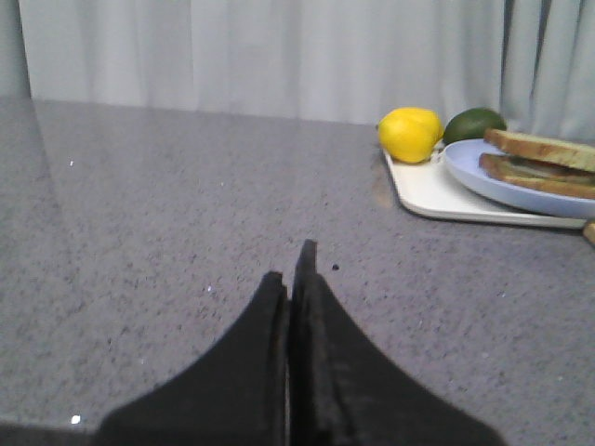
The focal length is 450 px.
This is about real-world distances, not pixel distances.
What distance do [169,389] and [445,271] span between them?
348 mm

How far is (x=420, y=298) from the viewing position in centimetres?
34.5

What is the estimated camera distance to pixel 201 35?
74.9 cm

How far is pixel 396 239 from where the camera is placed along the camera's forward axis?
0.43 metres

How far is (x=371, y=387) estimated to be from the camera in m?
0.07

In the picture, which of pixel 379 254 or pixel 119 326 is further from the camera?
pixel 379 254

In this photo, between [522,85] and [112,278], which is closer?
[112,278]

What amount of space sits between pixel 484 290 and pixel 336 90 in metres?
0.51

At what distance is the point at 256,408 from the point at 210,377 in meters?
0.01

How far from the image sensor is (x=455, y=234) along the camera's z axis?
44.2 centimetres

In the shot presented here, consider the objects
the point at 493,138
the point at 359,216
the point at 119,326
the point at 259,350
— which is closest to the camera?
the point at 259,350

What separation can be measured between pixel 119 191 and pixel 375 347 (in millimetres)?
451

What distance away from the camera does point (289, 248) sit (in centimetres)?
40.1

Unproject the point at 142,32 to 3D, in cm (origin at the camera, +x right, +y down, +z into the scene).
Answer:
(-25.5, -27.8, 75.4)

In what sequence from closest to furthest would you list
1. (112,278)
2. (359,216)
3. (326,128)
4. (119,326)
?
(119,326)
(112,278)
(359,216)
(326,128)

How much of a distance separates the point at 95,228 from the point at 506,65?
26.22 inches

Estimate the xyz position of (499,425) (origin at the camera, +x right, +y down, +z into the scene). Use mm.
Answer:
(108, 120, 247)

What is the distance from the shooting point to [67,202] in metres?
0.46

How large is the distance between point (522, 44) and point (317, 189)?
456 millimetres

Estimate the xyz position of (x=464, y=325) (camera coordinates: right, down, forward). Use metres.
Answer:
(0.116, 0.086, 0.320)

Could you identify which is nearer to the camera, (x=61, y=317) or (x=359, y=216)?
(x=61, y=317)

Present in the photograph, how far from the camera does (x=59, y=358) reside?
0.896 feet

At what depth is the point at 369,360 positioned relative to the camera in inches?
3.12
